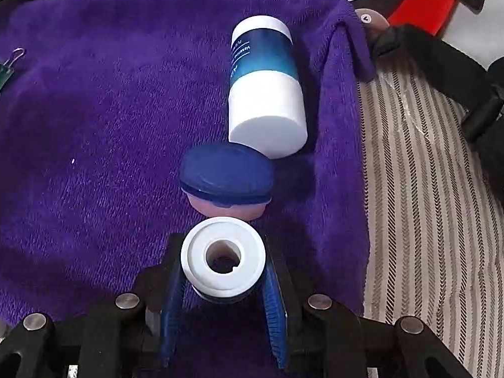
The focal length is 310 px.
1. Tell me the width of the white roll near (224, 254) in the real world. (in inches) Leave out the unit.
1
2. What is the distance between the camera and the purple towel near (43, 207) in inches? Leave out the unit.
6
